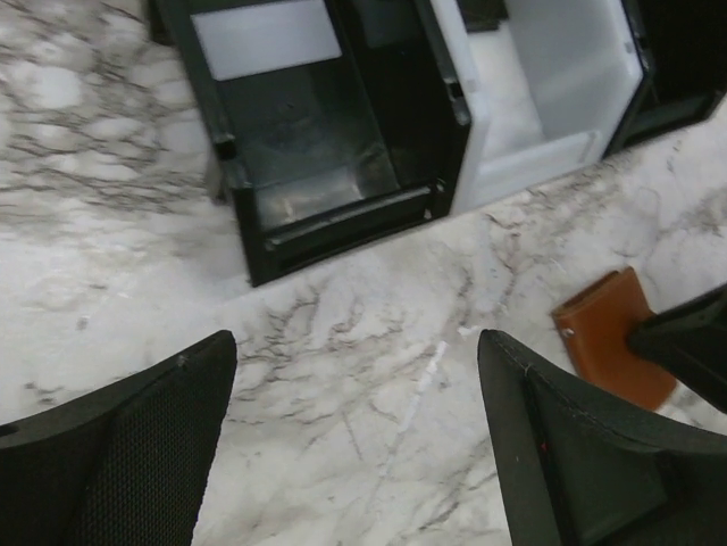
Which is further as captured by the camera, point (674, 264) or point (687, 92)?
point (674, 264)

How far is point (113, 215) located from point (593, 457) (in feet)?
0.818

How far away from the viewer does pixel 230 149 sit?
19.7 centimetres

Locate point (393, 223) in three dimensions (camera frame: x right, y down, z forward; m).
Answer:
(0.017, -0.027, 0.267)

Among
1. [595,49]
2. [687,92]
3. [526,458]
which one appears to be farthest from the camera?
[687,92]

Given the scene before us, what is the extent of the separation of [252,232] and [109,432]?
0.471 feet

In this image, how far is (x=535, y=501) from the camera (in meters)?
0.098

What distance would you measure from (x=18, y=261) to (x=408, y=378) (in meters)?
0.215

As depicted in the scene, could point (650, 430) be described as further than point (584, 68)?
No

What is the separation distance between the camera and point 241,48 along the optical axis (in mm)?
276

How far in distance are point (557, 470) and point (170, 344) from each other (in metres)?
0.220

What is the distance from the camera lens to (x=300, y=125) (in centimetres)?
28.6

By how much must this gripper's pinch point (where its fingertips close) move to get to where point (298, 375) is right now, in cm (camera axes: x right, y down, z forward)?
(-3.5, 3.8, 13.2)

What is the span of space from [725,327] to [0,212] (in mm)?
389

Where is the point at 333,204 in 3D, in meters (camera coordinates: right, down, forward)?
(-0.017, -0.040, 0.291)

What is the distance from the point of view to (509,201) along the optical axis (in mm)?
335

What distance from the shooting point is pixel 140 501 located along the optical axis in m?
0.089

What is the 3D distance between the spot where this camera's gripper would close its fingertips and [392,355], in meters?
0.156

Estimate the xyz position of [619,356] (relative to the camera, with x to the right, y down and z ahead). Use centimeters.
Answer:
(18.4, 6.0, 34.5)

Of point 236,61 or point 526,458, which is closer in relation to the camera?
point 526,458

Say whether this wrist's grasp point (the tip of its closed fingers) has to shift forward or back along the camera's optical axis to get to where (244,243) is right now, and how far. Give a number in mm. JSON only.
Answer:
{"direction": "forward", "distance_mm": 69}

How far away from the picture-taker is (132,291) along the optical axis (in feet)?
0.835

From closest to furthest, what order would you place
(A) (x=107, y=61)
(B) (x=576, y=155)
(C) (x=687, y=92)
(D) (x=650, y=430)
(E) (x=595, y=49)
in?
(D) (x=650, y=430), (A) (x=107, y=61), (E) (x=595, y=49), (B) (x=576, y=155), (C) (x=687, y=92)

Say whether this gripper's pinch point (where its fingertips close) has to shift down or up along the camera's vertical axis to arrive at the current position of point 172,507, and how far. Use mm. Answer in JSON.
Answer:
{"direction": "down", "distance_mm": 29}

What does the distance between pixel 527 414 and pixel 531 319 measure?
0.817 feet

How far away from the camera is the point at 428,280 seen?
312mm

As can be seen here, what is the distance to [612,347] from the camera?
1.123ft
